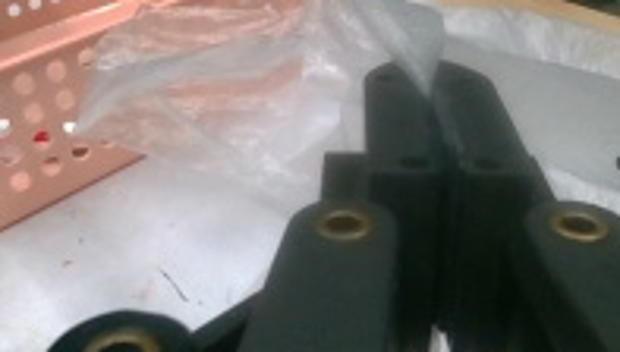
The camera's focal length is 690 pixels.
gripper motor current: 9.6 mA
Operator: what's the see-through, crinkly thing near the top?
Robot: it's a clear plastic bag or wrap.
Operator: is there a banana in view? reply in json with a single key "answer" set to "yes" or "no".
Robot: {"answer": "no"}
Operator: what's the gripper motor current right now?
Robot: the gripper motor current is 9.6 mA.
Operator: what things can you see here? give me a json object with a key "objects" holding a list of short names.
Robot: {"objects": ["basket", "plastic bag", "gripper", "white surface"]}
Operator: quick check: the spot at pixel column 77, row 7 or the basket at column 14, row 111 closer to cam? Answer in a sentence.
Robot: The basket at column 14, row 111 is the nearer one.
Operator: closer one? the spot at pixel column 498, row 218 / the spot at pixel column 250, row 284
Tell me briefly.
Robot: Going with the spot at pixel column 498, row 218.
